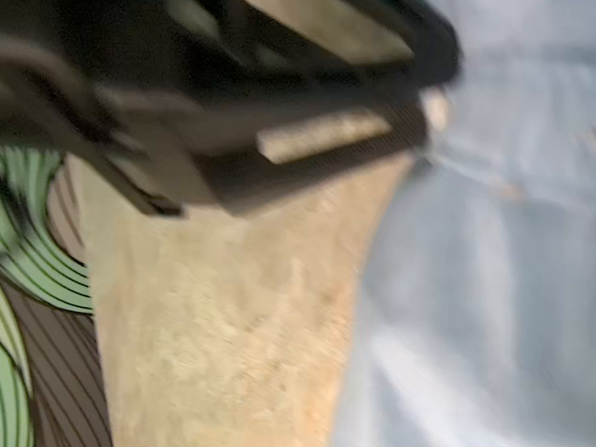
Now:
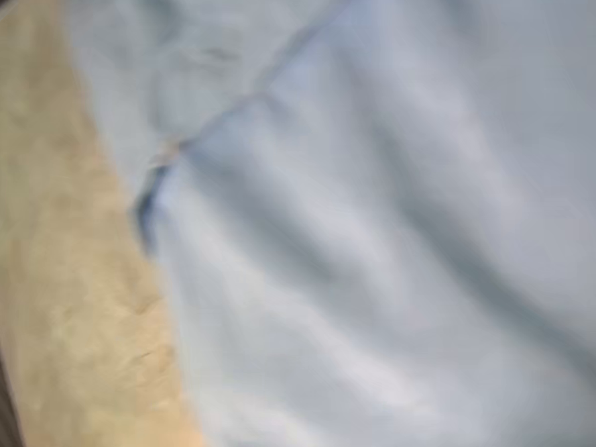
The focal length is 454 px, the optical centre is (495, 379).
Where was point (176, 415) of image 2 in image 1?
[274, 423]
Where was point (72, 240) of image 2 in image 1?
[188, 269]
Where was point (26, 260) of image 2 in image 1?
[140, 289]
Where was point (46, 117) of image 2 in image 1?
hidden
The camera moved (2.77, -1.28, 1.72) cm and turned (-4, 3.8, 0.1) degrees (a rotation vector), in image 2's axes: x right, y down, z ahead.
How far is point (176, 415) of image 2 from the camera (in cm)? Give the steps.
Same point in image 1: (274, 423)
Lens distortion: small
Without the rotation = (274, 423) rotated by (4, -3.8, -0.1) degrees = (237, 393)
Parallax in x = 237 - 176 = 61 px
Pixels from centre = 237 - 495 = -258 px
Depth = (focal length * move right - pixels from centre * move ahead) / parallax = (454 * 2.77 - (-258) * 1.72) / 61 = (1257.58 - (-443.76)) / 61 = 1701.34 / 61 = 27.9 cm
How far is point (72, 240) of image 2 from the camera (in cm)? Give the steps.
Same point in image 1: (188, 269)
Lens distortion: small, but non-square pixels can throw off triangulation
Estimated depth ~ 29.3 cm
